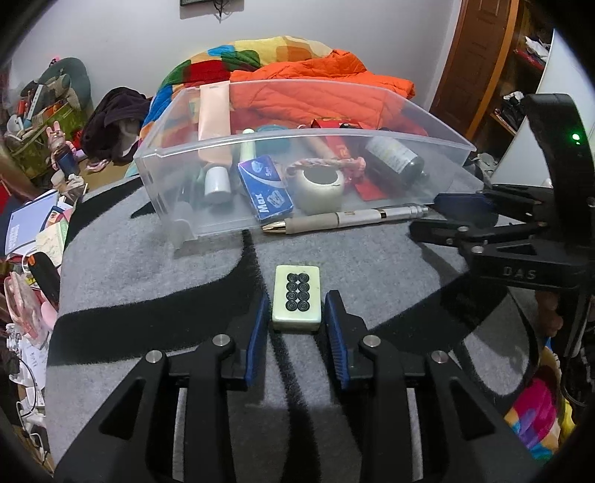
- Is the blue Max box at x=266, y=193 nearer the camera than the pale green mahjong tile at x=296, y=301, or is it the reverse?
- The pale green mahjong tile.
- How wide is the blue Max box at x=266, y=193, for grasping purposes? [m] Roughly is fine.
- 0.02 meters.
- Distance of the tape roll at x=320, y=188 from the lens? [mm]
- 148 millimeters.
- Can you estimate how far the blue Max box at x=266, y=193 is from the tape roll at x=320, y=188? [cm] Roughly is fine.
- 4 centimeters.
